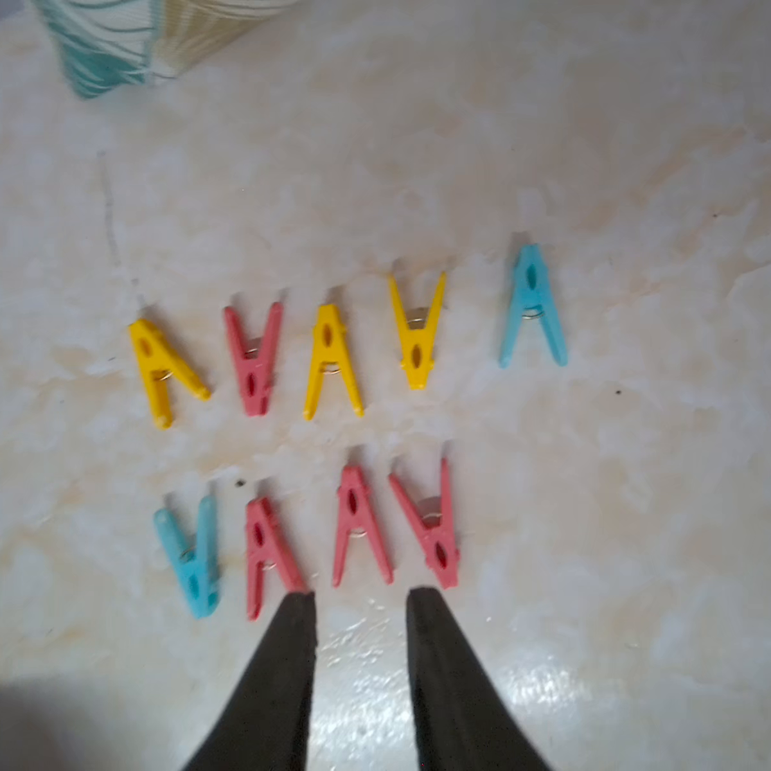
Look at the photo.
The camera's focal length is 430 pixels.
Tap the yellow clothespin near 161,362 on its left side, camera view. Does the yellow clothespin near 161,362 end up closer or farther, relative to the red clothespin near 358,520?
Closer.

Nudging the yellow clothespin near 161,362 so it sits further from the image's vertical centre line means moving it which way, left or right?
Left.

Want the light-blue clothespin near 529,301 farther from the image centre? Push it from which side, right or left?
Left.

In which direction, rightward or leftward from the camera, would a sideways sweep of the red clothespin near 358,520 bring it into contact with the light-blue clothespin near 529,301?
Rightward.

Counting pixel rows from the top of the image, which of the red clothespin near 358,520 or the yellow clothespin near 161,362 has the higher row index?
The red clothespin.

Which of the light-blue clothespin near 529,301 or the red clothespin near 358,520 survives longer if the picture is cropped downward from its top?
The red clothespin.

